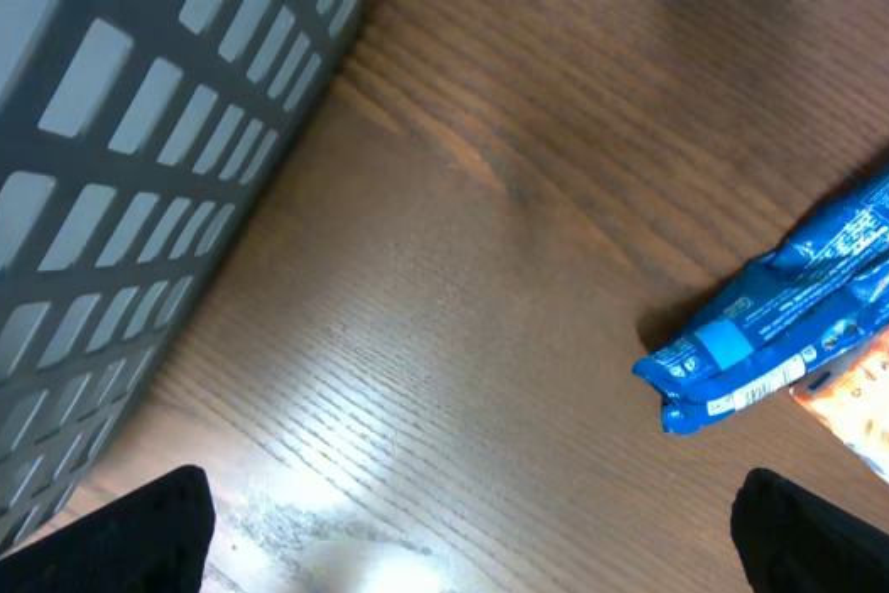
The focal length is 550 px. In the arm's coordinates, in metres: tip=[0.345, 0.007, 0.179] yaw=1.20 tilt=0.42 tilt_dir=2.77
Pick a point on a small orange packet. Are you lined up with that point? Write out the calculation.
Small orange packet: at (888, 397)
Going straight down, the gripper lands at: (467, 355)
Offset right in the picture ≈ 0.194 m
Offset up in the picture ≈ -0.015 m
Picture right, in the arm's axes = (cos(yaw), sin(yaw)) = (cos(1.20), sin(1.20)) = (0.362, 0.932)
Picture up, in the arm's axes = (-sin(yaw), cos(yaw)) = (-0.932, 0.362)
Move = offset right × picture right + offset up × picture up = 0.194 × (0.362, 0.932) + (-0.015) × (-0.932, 0.362) = (0.084, 0.175) m
Target = tip + move = (0.345, 0.007) + (0.084, 0.175) = (0.429, 0.182) m
Distance to move = √(0.084² + 0.175²) = 0.194 m
Lined up (within 0.02 m)? 0.194 ≥ 0.02, so no
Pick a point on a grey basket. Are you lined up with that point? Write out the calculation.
Grey basket: at (117, 108)
Going straight down, the gripper lands at: (467, 355)
Offset right in the picture ≈ -0.085 m
Offset up in the picture ≈ 0.080 m
Picture right, in the arm's axes = (cos(yaw), sin(yaw)) = (cos(1.20), sin(1.20)) = (0.362, 0.932)
Picture up, in the arm's axes = (-sin(yaw), cos(yaw)) = (-0.932, 0.362)
Move = offset right × picture right + offset up × picture up = -0.085 × (0.362, 0.932) + 0.080 × (-0.932, 0.362) = (-0.105, -0.050) m
Target = tip + move = (0.345, 0.007) + (-0.105, -0.050) = (0.240, -0.043) m
Distance to move = √((-0.105)² + (-0.050)²) = 0.116 m
Lined up (within 0.02 m)? 0.116 ≥ 0.02, so no
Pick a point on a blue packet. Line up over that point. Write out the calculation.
Blue packet: at (812, 298)
Going straight down, the gripper lands at: (467, 355)
Offset right in the picture ≈ 0.161 m
Offset up in the picture ≈ 0.031 m
Picture right, in the arm's axes = (cos(yaw), sin(yaw)) = (cos(1.20), sin(1.20)) = (0.362, 0.932)
Picture up, in the arm's axes = (-sin(yaw), cos(yaw)) = (-0.932, 0.362)
Move = offset right × picture right + offset up × picture up = 0.161 × (0.362, 0.932) + 0.031 × (-0.932, 0.362) = (0.029, 0.161) m
Target = tip + move = (0.345, 0.007) + (0.029, 0.161) = (0.374, 0.168) m
Distance to move = √(0.029² + 0.161²) = 0.164 m
Lined up already (within 0.02 m)? 0.164 ≥ 0.02, so no
